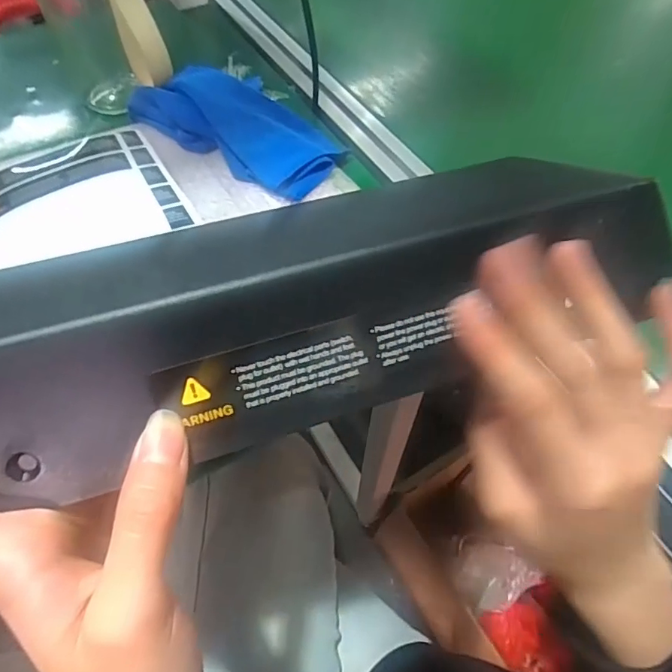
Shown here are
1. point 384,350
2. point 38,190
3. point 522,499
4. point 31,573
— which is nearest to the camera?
point 31,573

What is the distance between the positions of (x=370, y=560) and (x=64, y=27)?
0.956 meters

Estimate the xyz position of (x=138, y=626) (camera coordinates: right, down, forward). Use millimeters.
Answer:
(-52, 76, 131)

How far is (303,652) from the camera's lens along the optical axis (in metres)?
0.376

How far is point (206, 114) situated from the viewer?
44.2cm

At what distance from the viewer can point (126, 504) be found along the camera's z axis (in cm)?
13.8

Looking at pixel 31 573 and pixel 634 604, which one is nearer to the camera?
pixel 31 573

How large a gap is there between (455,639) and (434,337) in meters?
0.807

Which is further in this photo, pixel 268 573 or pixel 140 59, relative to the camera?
pixel 140 59

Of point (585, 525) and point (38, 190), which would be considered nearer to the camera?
point (585, 525)

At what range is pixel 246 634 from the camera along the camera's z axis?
0.367m

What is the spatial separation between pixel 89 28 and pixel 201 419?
0.489 meters

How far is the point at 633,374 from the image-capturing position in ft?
0.576

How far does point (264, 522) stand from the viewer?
408 mm

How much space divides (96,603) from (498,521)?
0.149 meters

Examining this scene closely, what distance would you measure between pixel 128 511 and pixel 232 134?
377mm

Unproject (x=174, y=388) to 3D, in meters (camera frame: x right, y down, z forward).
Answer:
(-0.050, 0.016, 0.154)

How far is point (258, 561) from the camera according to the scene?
394mm

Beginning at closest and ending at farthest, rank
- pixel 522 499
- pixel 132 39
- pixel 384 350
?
pixel 384 350 → pixel 522 499 → pixel 132 39

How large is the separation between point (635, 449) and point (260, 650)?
30.9 cm

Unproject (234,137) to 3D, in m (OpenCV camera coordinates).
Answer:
(-0.089, -0.173, 0.437)

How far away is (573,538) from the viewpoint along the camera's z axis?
0.620 ft

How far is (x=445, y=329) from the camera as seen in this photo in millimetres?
174
